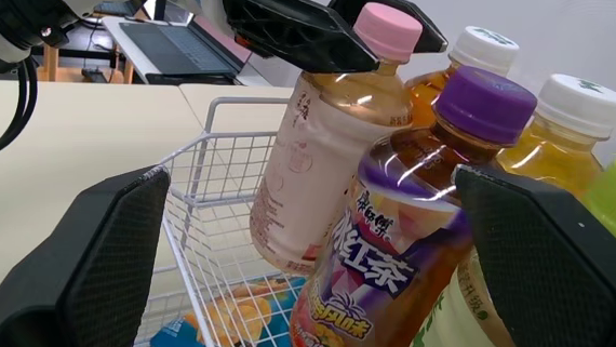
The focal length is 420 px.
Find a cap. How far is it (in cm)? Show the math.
Pixel: (490, 107)
Endpoints: (447, 86), (524, 124)
Apparent span = √((524 − 447)² + (124 − 86)²) = 86 px
True span ≈ 2.9 cm
Depth = focal length × true span / apparent span = 420 × 2.9 / 86 = 14.2 cm
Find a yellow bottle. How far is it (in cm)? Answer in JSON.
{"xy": [578, 112], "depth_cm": 17.0}
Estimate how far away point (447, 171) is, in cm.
15.5
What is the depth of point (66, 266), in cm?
6.0
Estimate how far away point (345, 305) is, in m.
0.190
